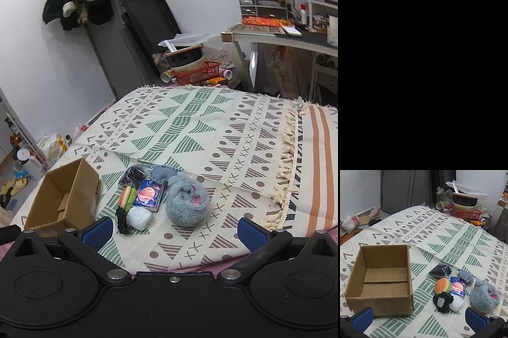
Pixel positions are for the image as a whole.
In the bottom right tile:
Find the distance between the cardboard box at (381, 279) and the camera. (in cm)
Approx. 44.0 cm

Estimate depth: the fluffy grey plush at (484, 295). (in cm)
Approx. 36.2 cm

The burger toy at (442, 285) width? (in cm)
Approx. 4.8 cm

